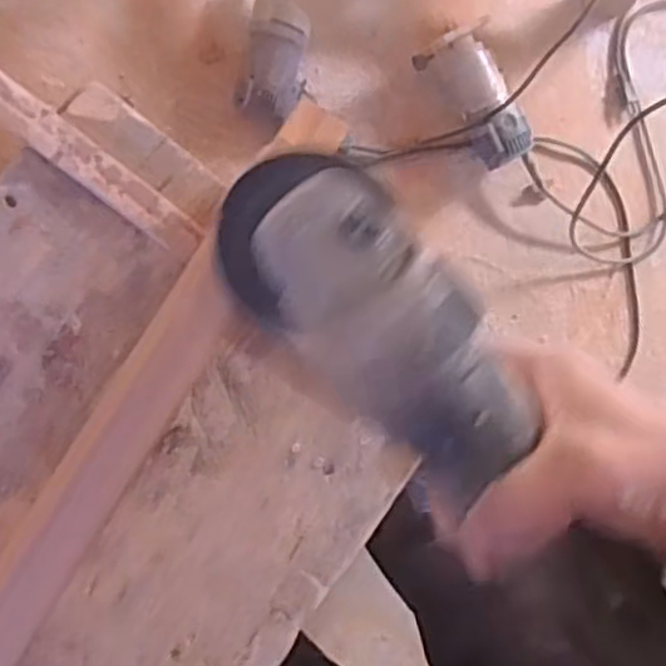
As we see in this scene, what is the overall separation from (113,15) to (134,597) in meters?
0.881

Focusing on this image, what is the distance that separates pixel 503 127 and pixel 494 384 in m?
0.893

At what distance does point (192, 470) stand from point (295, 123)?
208mm

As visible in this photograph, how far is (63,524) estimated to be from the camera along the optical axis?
1.300 feet

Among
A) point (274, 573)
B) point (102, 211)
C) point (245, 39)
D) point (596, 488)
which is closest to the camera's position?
point (596, 488)

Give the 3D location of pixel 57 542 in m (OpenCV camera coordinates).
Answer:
(-0.135, 0.101, 0.397)

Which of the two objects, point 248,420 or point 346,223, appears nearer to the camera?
point 346,223

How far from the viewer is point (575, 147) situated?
1.242m

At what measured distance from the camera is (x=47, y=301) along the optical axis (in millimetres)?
445

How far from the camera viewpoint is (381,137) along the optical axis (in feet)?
3.917

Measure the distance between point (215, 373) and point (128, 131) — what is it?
0.150 meters

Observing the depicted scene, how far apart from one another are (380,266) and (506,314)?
3.159ft

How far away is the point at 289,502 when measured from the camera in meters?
0.491

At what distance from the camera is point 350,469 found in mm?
497

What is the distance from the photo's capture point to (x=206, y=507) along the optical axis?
47.9cm

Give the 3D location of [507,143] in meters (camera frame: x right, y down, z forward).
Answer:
(0.250, -0.274, 1.164)

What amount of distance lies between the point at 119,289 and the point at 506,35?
95.3 cm

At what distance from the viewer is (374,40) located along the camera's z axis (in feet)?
3.861

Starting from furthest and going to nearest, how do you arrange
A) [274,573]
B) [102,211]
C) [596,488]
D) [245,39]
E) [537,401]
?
1. [245,39]
2. [274,573]
3. [102,211]
4. [537,401]
5. [596,488]

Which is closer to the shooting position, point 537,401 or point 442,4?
point 537,401

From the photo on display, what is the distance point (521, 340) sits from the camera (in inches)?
50.00

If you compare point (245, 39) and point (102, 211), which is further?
point (245, 39)

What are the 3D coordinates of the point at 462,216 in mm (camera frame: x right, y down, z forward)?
(192, -177, 1219)
